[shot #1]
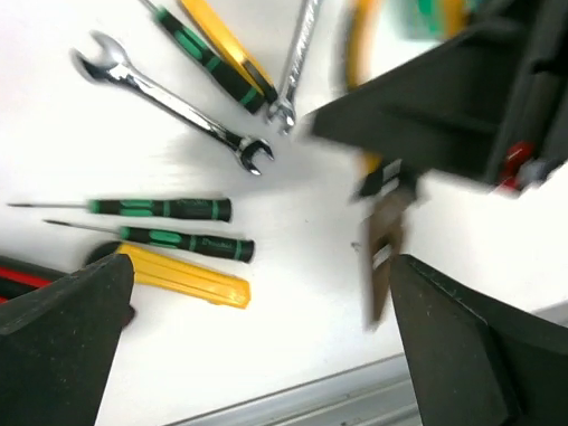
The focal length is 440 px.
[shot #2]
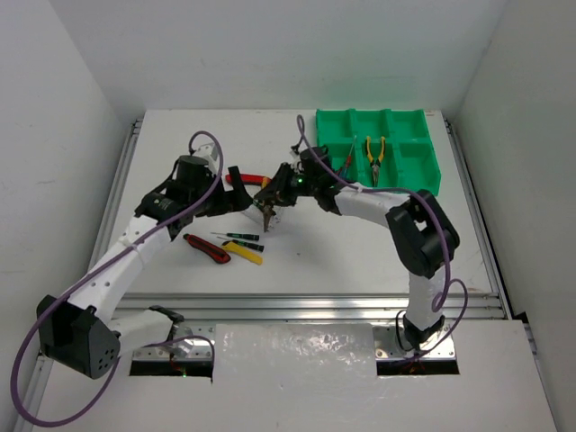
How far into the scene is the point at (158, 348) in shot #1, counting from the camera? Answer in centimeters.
32.6 centimetres
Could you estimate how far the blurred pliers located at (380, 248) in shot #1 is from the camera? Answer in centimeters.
21.3 centimetres
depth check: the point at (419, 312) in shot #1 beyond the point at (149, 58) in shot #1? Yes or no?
No
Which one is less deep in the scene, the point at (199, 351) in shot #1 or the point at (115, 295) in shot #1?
The point at (115, 295) in shot #1
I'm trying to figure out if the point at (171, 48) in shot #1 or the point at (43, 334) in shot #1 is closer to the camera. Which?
The point at (43, 334) in shot #1
